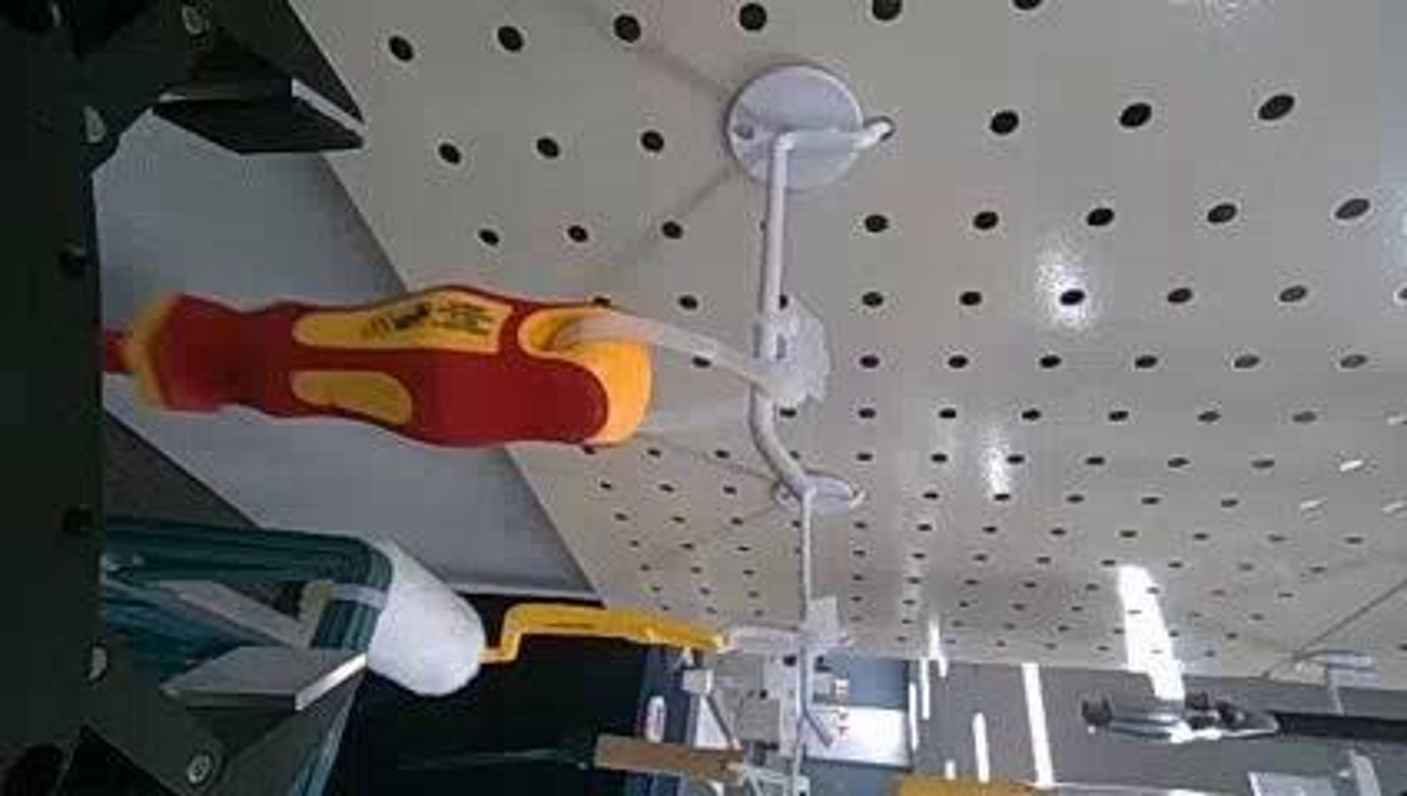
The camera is 7.6 in above the table.
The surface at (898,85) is 1.2 in above the table.
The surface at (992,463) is 1.2 in above the table.
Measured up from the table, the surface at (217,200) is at 0.0 in.
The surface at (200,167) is 0.0 in above the table.
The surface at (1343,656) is 1.1 in above the table.
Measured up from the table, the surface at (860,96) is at 1.2 in.
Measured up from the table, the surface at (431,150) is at 1.2 in.
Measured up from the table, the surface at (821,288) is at 1.2 in.
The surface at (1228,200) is 1.2 in above the table.
